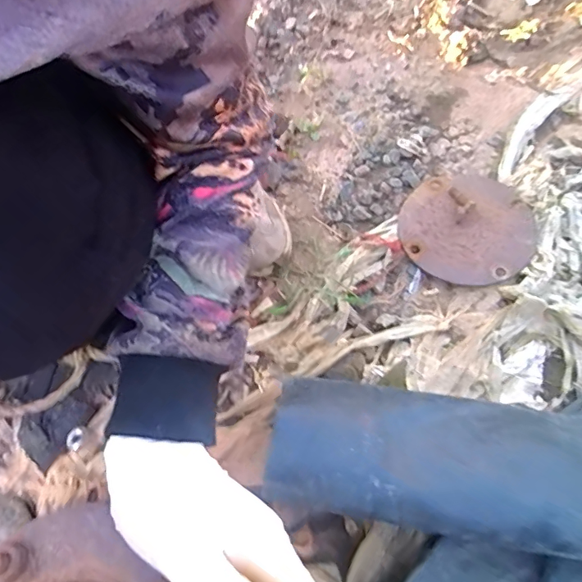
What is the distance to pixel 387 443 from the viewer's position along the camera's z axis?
0.36 metres

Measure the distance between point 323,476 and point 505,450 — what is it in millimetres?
152

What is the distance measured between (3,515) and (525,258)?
55.7 cm

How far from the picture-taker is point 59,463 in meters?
0.42

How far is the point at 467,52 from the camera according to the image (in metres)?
0.64

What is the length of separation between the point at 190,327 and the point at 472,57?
0.60 meters

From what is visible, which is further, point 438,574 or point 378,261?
point 378,261

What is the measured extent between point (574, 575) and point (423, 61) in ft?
2.00

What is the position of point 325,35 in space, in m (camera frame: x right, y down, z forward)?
(0.049, -0.367, 0.675)

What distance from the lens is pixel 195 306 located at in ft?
0.85

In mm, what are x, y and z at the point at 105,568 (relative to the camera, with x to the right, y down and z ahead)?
(-89, 133, 225)

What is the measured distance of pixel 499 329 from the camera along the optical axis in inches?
19.05

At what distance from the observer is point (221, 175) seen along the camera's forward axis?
27.2 cm

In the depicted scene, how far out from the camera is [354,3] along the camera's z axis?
0.69 meters

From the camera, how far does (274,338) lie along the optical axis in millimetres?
481

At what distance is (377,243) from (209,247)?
1.001 feet

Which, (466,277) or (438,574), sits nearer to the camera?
(438,574)

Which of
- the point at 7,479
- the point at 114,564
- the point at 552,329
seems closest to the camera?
the point at 114,564

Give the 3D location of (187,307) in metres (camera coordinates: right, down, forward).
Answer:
(-0.057, 0.009, 0.257)

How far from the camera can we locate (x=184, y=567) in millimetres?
199

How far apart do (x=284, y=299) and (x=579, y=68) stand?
0.51 m

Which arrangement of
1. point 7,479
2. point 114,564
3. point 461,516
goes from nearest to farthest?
1. point 114,564
2. point 461,516
3. point 7,479

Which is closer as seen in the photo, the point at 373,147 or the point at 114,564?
the point at 114,564
